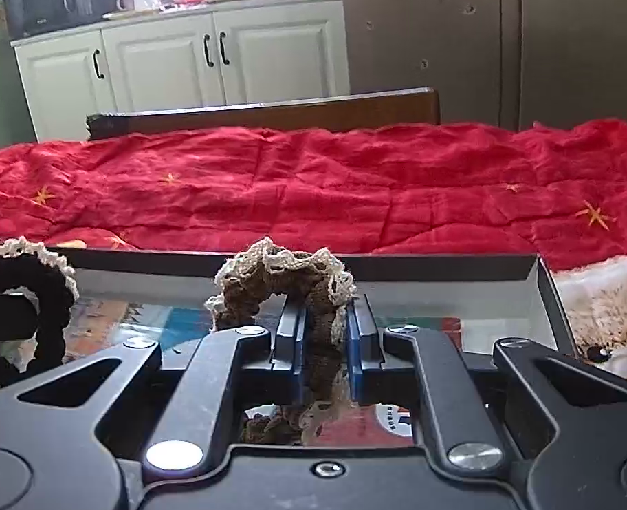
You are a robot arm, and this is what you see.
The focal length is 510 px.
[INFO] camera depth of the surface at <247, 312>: 5.7 inches
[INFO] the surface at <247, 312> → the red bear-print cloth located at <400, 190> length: 10.6 inches
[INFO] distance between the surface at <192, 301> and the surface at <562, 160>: 12.3 inches
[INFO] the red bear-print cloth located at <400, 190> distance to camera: 15.4 inches
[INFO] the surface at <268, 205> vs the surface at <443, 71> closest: the surface at <268, 205>
